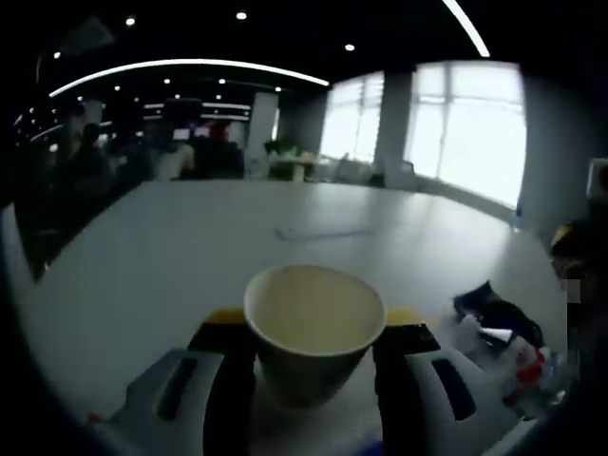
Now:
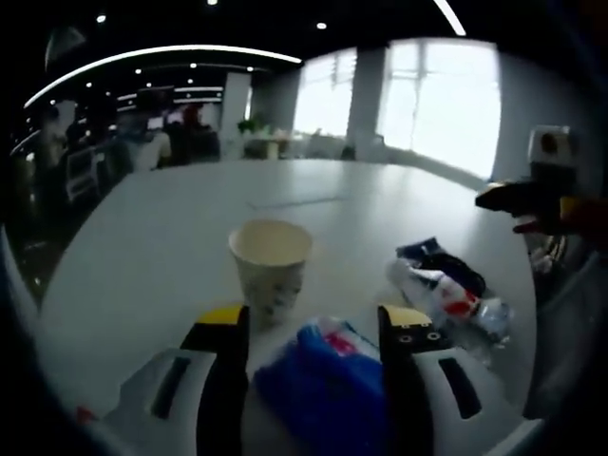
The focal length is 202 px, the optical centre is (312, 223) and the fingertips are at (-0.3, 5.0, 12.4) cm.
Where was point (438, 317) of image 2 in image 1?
[507, 384]
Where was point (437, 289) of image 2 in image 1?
[509, 352]
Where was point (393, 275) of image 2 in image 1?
[459, 335]
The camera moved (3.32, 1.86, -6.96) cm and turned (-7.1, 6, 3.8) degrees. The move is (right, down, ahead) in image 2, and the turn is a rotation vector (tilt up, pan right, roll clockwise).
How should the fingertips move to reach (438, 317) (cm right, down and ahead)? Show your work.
In image 1: (507, 384)
Lens distortion: too large to triangulate
Depth by eye: about 15.5 cm
Right of the camera: about 12.5 cm
Down from the camera: about 9.4 cm
From the fingertips = (right, down, depth) - fingertips = (12.5, 9.4, 15.5) - (-0.3, 5.0, 12.4) = (12.8, 4.4, 3.1) cm
Is that point where the fingertips would close? no
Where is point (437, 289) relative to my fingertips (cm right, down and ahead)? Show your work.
In image 1: (509, 352)
Lens distortion: too large to triangulate
Depth by eye: about 17.0 cm
Right of the camera: about 12.9 cm
Down from the camera: about 6.8 cm
From the fingertips = (right, down, depth) - fingertips = (12.9, 6.8, 17.0) - (-0.3, 5.0, 12.4) = (13.2, 1.8, 4.6) cm
Is that point where the fingertips would close? no
